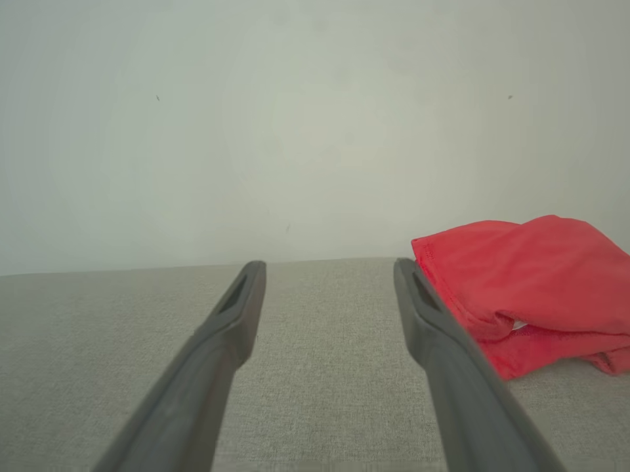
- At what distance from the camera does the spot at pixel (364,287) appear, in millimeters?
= 367
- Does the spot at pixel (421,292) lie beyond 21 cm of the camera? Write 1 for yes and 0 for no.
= 0
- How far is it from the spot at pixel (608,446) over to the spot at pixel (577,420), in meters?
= 0.021
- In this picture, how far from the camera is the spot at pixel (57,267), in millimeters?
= 711
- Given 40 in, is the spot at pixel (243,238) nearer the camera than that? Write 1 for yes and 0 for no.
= 1
